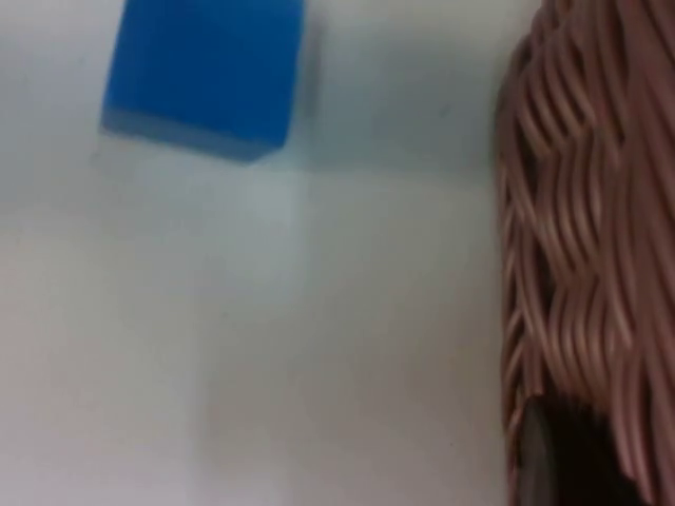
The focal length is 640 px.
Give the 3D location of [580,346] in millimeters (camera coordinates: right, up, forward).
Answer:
(39, -13, 107)

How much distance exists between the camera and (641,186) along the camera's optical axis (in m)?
0.089

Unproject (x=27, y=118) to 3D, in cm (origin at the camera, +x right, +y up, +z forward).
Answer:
(-5.9, 2.7, 12.2)

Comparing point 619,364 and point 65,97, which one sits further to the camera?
point 65,97

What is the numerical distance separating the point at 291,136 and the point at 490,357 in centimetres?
7.0

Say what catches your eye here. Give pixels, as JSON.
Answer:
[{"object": "small blue block", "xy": [200, 67]}]

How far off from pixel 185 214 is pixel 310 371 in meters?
0.042

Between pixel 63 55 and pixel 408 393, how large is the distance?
100 mm

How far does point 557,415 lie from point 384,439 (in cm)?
4.1

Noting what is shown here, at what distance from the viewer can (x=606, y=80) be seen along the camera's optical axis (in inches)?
4.10

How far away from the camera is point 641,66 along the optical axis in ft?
0.296

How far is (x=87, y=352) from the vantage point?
0.123 meters

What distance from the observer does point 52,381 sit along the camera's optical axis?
121mm

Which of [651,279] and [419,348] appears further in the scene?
[419,348]

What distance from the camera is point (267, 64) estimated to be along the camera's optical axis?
0.115 metres

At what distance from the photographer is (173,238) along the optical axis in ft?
0.428

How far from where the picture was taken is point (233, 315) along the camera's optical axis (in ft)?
0.440

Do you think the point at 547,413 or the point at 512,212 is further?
the point at 512,212
